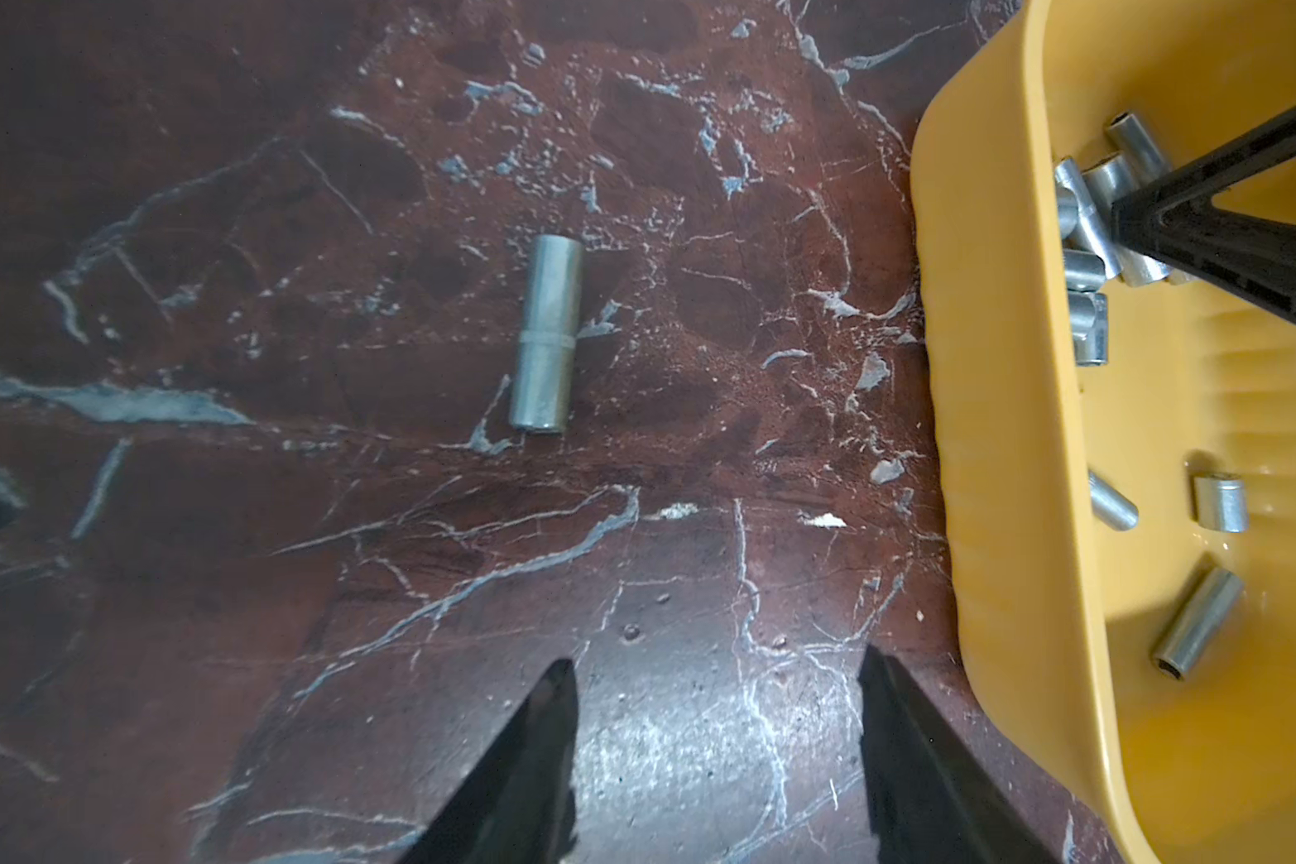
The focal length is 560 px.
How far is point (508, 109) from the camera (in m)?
0.159
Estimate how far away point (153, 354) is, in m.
0.130
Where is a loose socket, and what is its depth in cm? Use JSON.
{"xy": [548, 332], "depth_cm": 14.5}
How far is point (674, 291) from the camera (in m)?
0.171
